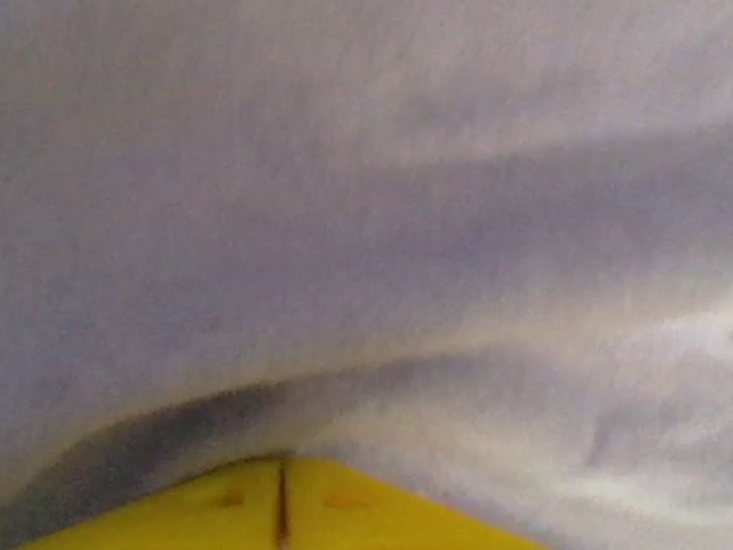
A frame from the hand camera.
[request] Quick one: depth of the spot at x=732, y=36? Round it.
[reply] about 10 cm
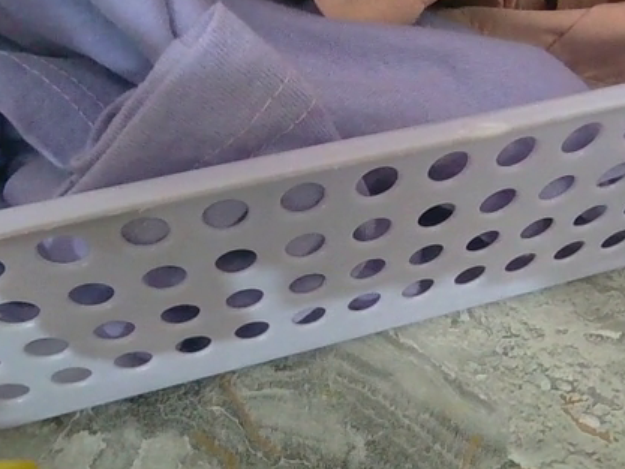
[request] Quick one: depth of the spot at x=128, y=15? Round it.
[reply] about 11 cm
